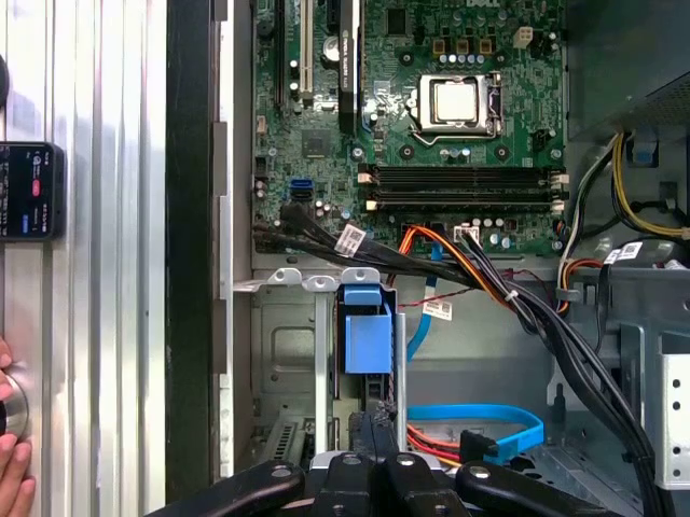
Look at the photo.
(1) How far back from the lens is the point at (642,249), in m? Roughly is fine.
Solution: 0.26 m
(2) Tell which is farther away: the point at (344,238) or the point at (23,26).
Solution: The point at (23,26)
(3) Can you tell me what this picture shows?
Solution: It shows a view down into an open desktop computer case with a green circuit board and bundles of cables, with a black gripper at the bottom edge and a ridged metallic surface on the left.
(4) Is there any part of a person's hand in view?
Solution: Yes, some fingers are visible at the left edge.
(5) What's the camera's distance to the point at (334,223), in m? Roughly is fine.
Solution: 0.33 m
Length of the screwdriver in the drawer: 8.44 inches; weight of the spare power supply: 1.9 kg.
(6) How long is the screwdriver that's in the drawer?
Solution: 8.44 inches
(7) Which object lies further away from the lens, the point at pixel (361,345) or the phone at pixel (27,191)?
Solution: The phone
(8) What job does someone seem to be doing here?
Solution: It looks like a gripper is being used to work on the inside of a desktop computer.
